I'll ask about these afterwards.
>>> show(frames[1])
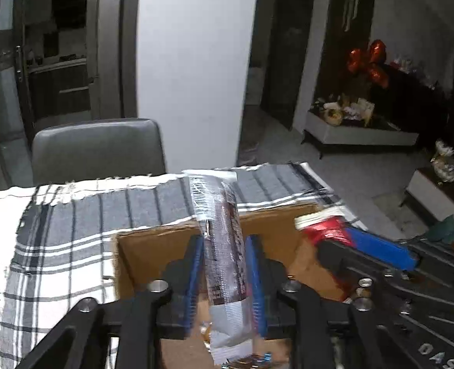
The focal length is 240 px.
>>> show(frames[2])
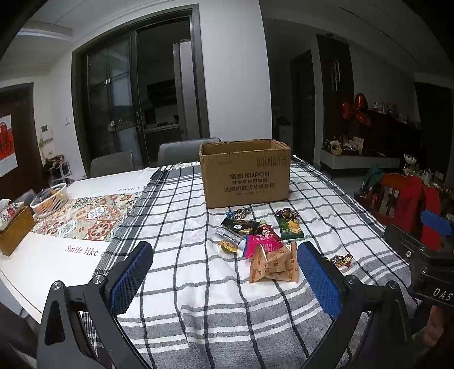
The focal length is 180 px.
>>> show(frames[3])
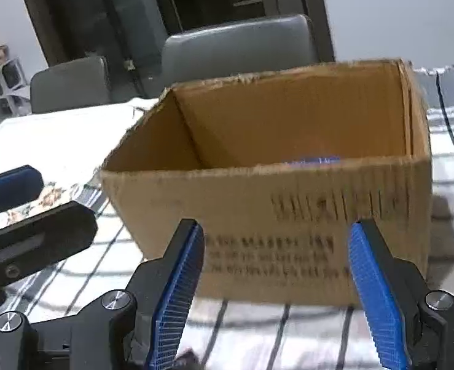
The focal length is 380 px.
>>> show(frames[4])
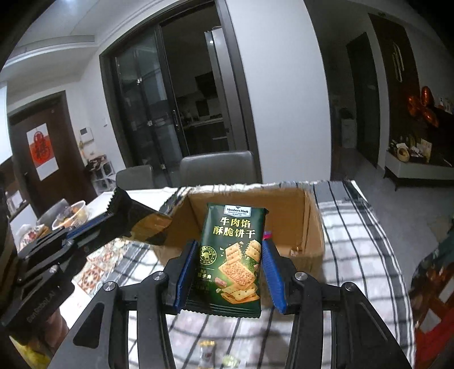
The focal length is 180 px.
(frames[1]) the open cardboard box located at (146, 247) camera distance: 216 millimeters
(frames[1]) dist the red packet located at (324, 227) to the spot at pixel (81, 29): 3625 millimeters
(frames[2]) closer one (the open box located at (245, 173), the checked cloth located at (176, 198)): the open box
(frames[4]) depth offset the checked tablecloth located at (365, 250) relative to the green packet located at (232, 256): 171 millimeters
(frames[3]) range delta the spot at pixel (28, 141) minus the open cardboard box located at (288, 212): 643 millimeters
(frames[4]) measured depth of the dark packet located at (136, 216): 129 millimeters
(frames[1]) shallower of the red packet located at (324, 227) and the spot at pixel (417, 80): the red packet located at (324, 227)
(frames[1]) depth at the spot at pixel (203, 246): 113 millimeters
